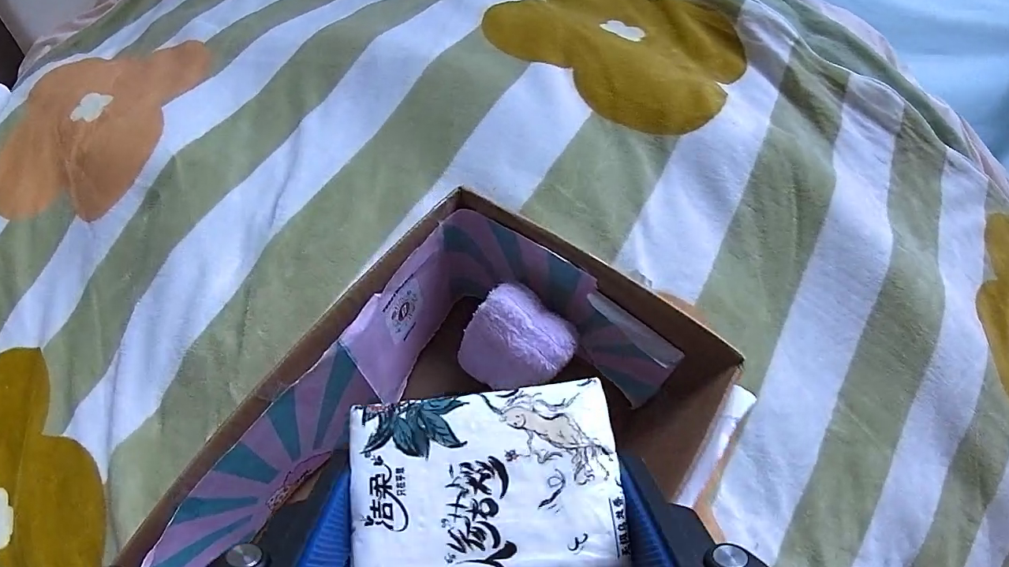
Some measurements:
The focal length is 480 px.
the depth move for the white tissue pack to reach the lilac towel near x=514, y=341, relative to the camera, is farther
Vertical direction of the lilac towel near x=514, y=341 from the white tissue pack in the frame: up
